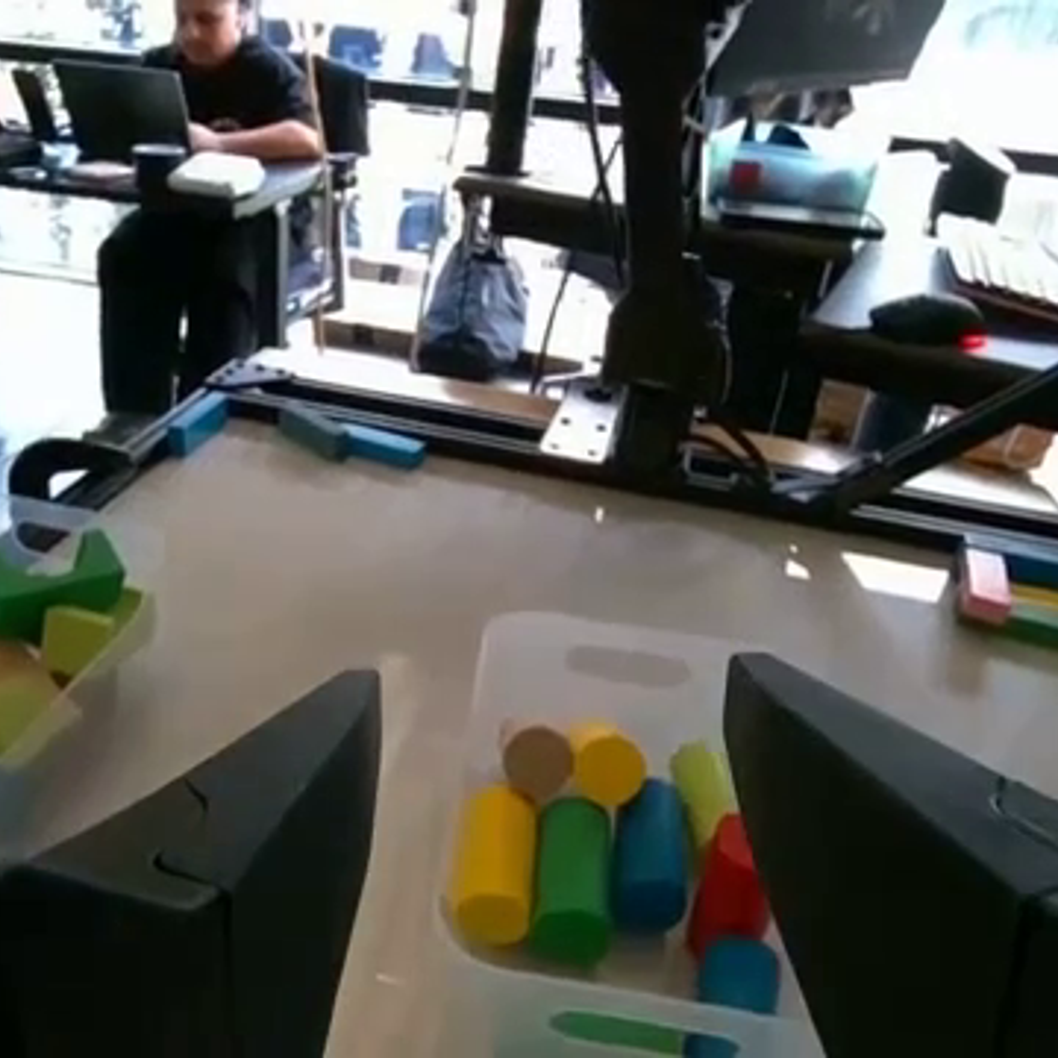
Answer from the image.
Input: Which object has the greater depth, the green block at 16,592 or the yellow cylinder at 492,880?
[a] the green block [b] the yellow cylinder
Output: a
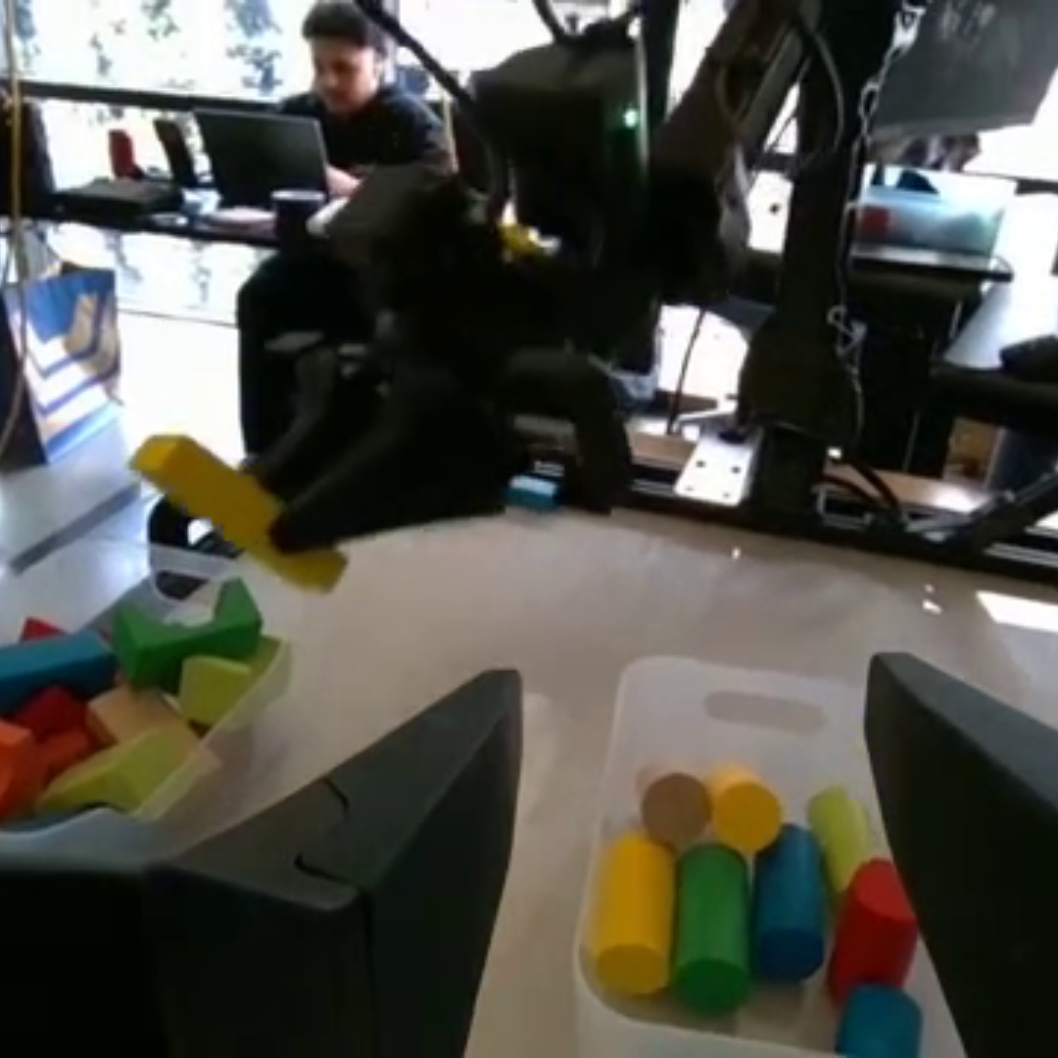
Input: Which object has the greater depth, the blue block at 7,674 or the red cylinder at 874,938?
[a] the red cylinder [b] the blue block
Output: b
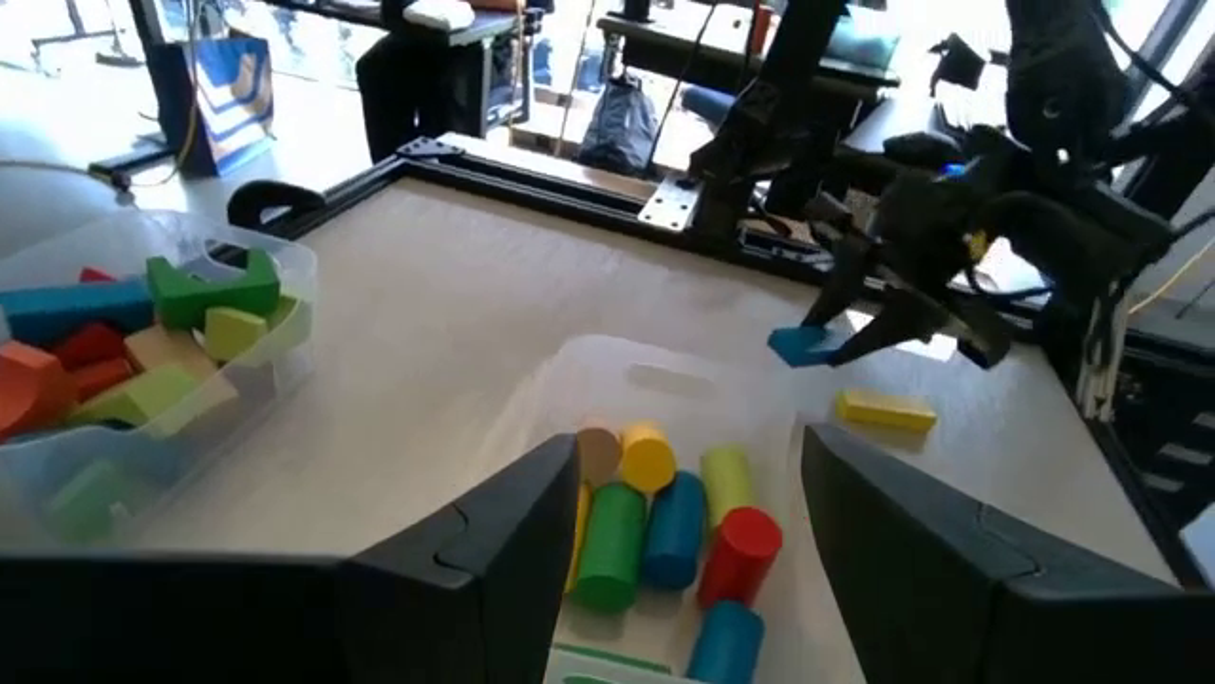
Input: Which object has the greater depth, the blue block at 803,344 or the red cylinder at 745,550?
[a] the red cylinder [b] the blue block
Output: b
